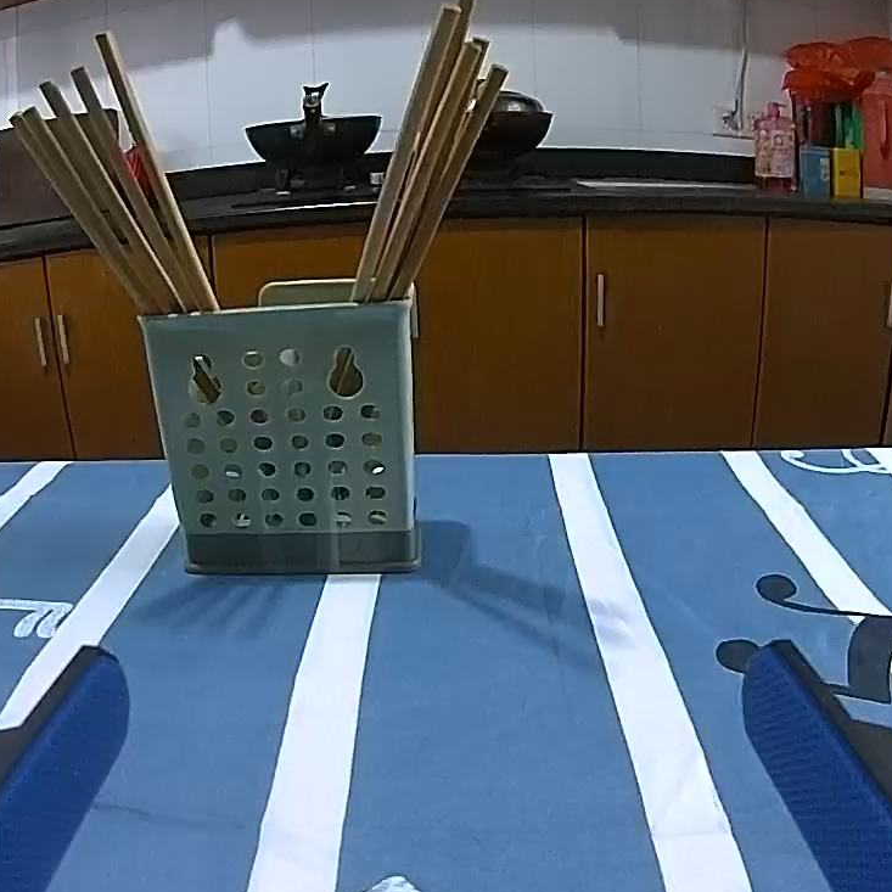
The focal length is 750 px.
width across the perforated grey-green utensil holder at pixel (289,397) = 128 mm
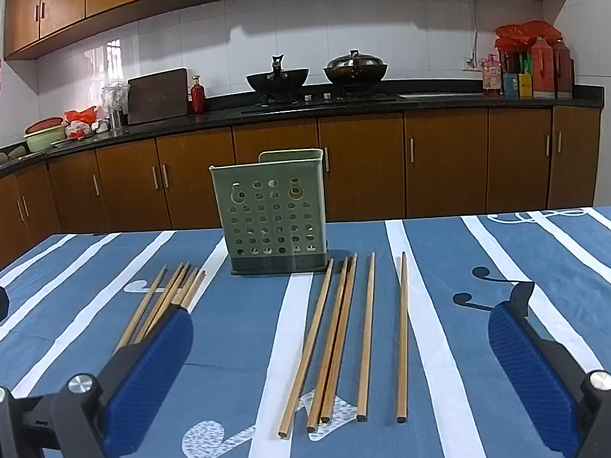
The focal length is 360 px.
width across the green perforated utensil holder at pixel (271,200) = 129 mm
